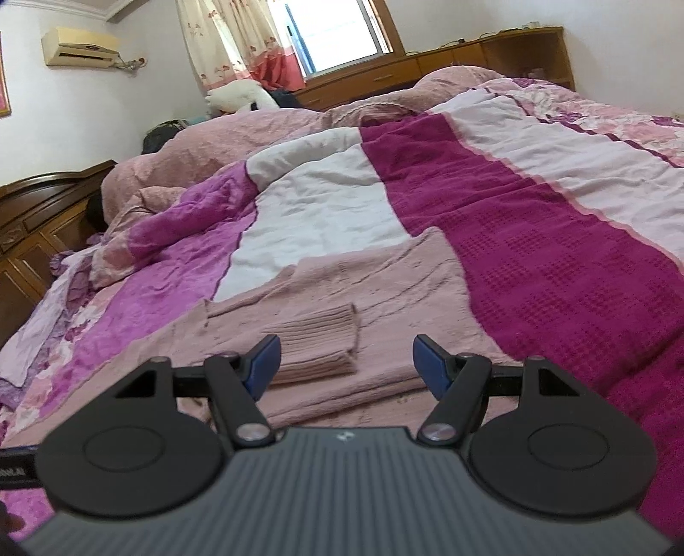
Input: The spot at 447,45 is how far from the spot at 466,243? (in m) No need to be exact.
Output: 2.8 meters.
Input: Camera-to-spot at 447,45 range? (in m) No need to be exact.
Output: 2.3 meters.
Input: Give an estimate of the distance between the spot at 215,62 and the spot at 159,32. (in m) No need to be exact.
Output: 0.8 meters.
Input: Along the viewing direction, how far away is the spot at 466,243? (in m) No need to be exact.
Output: 0.3 meters.
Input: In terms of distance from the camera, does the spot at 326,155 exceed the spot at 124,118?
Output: No.
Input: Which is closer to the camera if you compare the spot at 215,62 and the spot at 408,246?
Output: The spot at 408,246.
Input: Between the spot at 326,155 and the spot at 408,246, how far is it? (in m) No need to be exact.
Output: 0.5 meters.
